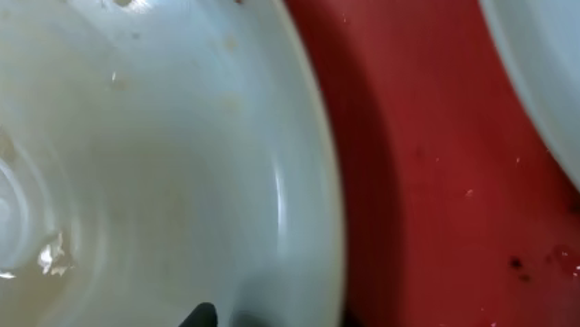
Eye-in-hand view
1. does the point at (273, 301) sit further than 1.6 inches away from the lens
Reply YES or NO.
YES
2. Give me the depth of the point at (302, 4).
3.6 inches, roughly.
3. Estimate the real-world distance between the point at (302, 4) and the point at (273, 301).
It's about 2.5 inches.
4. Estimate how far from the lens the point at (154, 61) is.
I'd say 3.7 inches.
